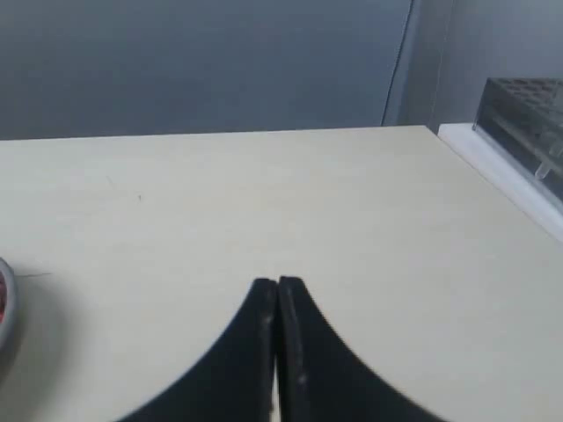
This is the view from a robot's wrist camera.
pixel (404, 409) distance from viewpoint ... 2.4 in
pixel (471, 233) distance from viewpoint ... 18.9 in
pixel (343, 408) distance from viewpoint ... 2.4 in
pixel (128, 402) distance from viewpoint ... 11.8 in
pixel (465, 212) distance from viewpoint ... 20.3 in
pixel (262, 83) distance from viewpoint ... 36.5 in
